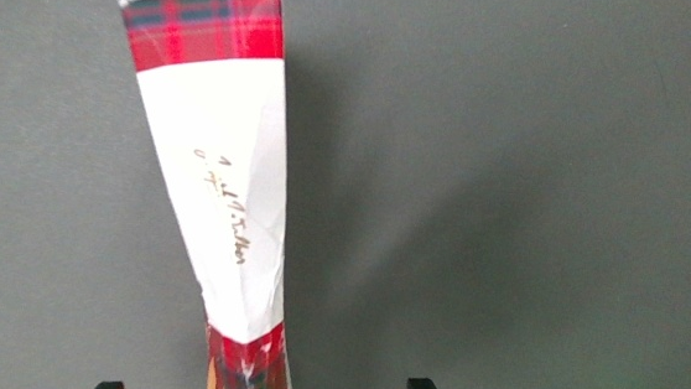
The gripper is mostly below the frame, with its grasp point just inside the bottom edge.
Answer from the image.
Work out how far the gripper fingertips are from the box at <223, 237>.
0.063 m
